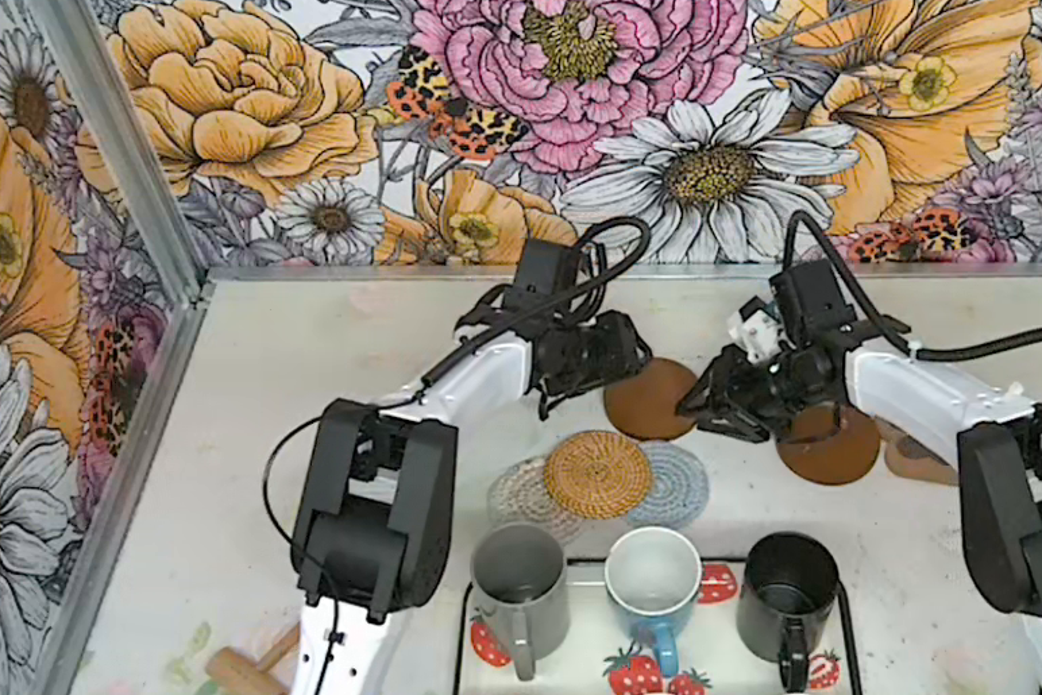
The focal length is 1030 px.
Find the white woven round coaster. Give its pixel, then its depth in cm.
(516, 495), 103.2 cm
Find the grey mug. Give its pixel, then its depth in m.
(521, 605), 0.849 m
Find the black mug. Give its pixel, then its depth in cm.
(788, 589), 95.0 cm
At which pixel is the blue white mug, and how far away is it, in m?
(652, 574), 0.913 m
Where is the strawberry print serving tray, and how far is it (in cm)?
(605, 660), 92.3 cm
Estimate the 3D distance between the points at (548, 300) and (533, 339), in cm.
8.5
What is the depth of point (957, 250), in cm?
128.3
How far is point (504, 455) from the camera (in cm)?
107.4
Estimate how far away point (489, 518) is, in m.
1.02
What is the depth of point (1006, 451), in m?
0.67
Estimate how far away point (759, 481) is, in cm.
105.9
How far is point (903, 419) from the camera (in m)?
0.80
